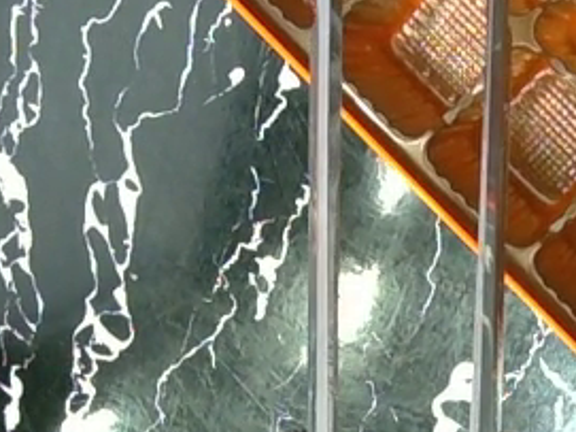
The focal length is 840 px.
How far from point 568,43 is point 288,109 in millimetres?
102

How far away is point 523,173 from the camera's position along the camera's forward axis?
25.9cm

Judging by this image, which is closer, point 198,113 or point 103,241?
point 198,113

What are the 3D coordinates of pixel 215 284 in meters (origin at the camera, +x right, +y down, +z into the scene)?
(-0.028, 0.027, 0.336)

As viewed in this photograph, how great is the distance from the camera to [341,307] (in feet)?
1.021

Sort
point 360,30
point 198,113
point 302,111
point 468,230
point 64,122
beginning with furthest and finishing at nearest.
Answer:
point 64,122, point 198,113, point 302,111, point 360,30, point 468,230

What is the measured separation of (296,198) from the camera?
1.024ft

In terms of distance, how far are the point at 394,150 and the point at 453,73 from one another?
0.159 feet

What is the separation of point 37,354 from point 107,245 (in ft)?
0.230

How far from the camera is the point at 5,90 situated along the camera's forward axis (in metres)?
0.367

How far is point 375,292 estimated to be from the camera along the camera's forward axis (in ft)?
0.997

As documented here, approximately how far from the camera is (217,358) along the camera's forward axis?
0.343 m

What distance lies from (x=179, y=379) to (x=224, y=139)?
0.104m

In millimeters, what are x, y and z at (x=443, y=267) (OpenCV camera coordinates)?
(54, 18, 289)

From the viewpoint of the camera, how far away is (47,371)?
1.273 ft

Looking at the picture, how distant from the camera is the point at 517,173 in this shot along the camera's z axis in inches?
10.23

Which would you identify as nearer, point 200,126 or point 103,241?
point 200,126

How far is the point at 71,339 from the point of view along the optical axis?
377 mm

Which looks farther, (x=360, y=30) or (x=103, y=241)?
(x=103, y=241)

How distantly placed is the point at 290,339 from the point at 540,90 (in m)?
0.135

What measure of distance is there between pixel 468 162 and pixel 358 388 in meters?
0.110

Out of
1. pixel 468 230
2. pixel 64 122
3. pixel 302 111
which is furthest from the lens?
pixel 64 122

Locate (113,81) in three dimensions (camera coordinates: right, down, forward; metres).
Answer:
(-0.065, -0.050, 0.341)
